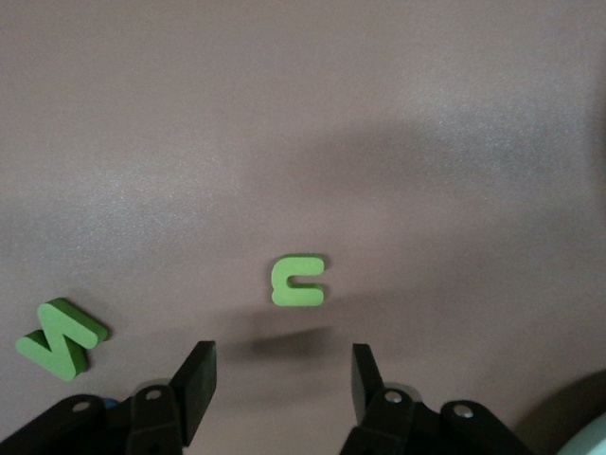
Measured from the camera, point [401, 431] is 3.7 inches away.
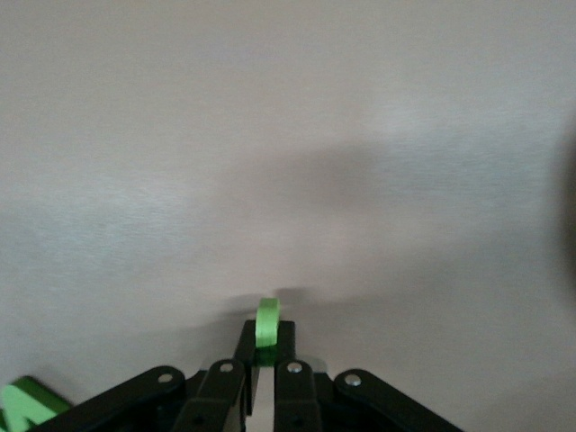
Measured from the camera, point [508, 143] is 6.3 inches away.
